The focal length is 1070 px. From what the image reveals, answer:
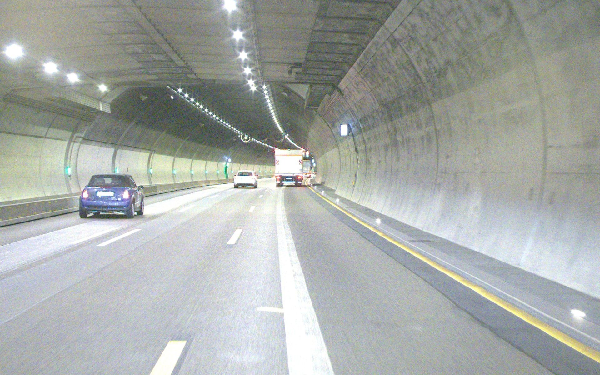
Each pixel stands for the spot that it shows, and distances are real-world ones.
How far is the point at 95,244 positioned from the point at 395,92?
12.5 m

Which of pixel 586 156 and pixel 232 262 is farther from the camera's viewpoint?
pixel 232 262

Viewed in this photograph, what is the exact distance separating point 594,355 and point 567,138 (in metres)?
6.01

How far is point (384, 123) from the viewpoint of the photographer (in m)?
38.4

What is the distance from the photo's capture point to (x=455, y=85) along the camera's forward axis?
73.1 ft

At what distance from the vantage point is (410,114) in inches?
1217

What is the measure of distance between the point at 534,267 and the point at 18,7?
14.1 metres

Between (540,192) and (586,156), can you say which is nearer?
(586,156)

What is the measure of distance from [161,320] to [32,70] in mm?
27197

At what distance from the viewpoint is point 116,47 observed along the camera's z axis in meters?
32.5

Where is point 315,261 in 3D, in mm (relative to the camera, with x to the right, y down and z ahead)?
(296, 1316, 18296)

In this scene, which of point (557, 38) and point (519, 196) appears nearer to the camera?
point (557, 38)

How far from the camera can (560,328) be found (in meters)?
10.4

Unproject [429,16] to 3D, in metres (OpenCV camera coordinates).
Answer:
(2.56, -3.22, 20.78)

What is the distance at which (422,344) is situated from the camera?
378 inches

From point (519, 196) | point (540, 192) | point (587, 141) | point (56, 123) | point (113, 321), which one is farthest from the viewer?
point (56, 123)

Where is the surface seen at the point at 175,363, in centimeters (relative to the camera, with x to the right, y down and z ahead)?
(-97, 142, 853)

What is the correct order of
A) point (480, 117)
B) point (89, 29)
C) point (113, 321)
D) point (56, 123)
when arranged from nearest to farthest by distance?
1. point (113, 321)
2. point (480, 117)
3. point (89, 29)
4. point (56, 123)

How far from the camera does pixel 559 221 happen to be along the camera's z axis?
14.6 m

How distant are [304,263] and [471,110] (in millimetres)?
5488

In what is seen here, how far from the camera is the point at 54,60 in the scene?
34632 millimetres

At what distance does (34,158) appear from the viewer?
168 ft

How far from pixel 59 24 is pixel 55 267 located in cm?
1180
